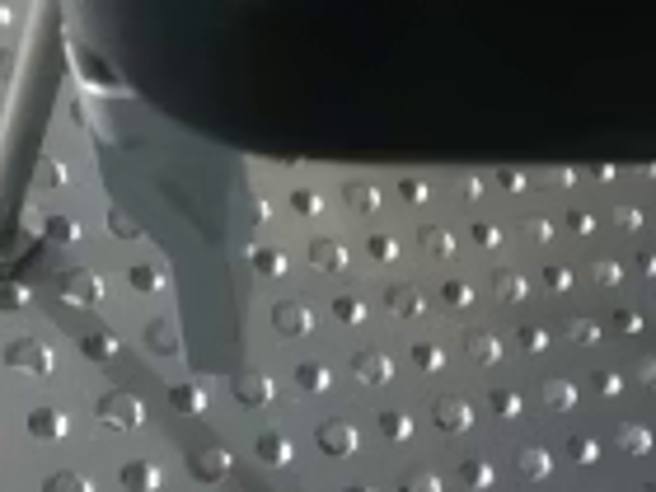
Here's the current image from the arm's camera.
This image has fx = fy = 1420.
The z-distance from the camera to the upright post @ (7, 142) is 26.0 cm.
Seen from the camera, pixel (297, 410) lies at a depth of 29.1 cm.
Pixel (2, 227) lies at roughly 28.1 cm from the camera.
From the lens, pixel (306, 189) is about 32.2 cm away.
